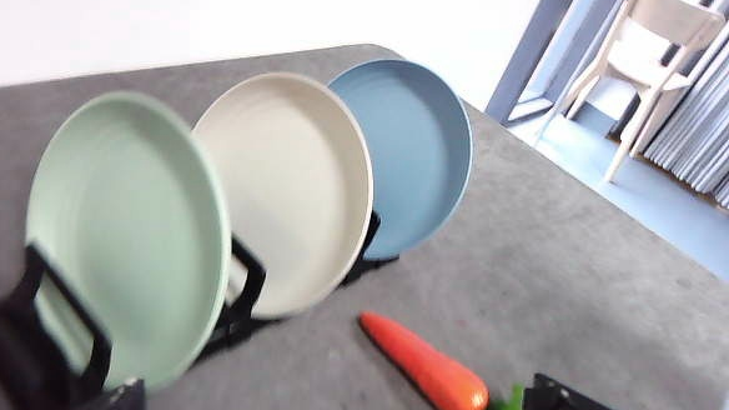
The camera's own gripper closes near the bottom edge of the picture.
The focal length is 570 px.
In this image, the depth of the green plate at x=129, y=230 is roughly 41.7 centimeters.
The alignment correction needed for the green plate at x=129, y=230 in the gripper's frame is 15.4 centimeters to the left and 4.0 centimeters down.
